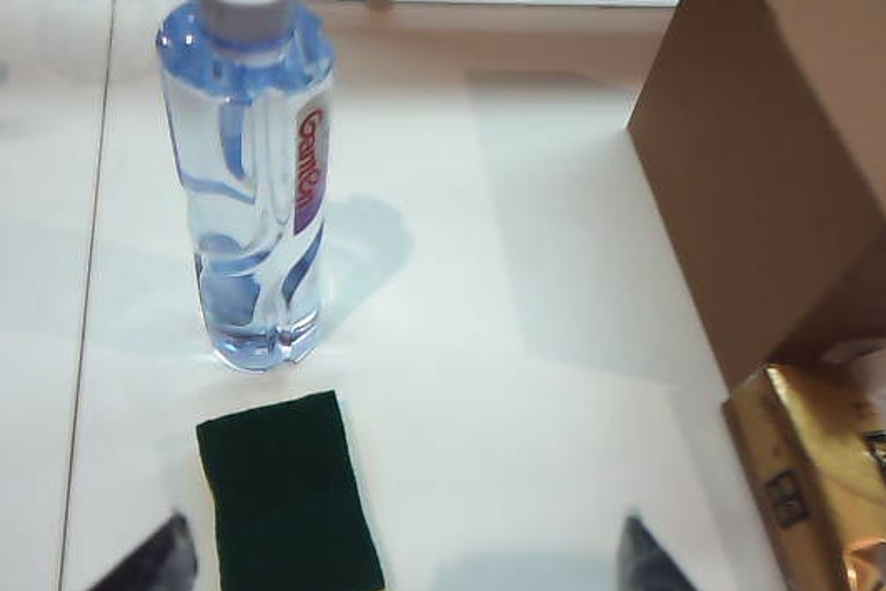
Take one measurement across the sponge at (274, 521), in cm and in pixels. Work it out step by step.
True size ≈ 6.5 cm
Edge pixels: (216, 536), (358, 501)
Size in pixels = sqrt((358 - 216)^2 + (536 - 501)^2) = 146 px
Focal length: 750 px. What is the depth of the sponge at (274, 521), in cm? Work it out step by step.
Depth = focal length * true size / size in pixels = 750 * 6.5 / 146 = 33.4 cm
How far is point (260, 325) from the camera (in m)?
0.391
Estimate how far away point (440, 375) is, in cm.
44.4
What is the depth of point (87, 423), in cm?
39.3
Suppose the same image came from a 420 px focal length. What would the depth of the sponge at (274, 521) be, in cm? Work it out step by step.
Depth = focal length * true size / size in pixels = 420 * 6.5 / 146 = 18.7 cm
